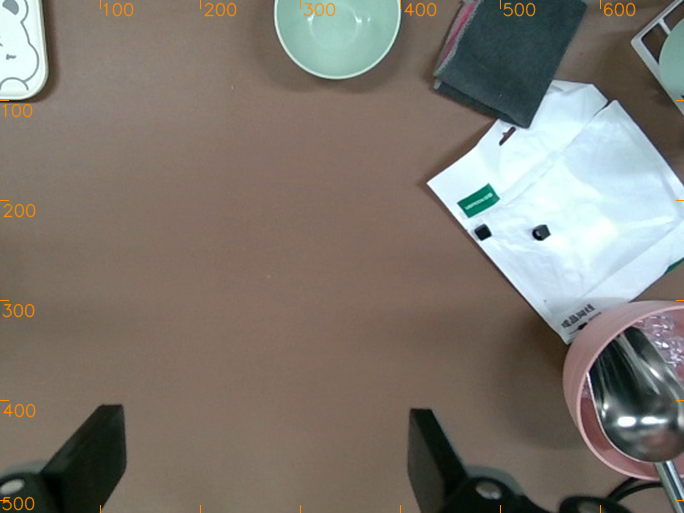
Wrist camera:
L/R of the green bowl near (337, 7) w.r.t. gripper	Right.
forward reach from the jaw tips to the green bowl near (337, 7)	35.8 cm.
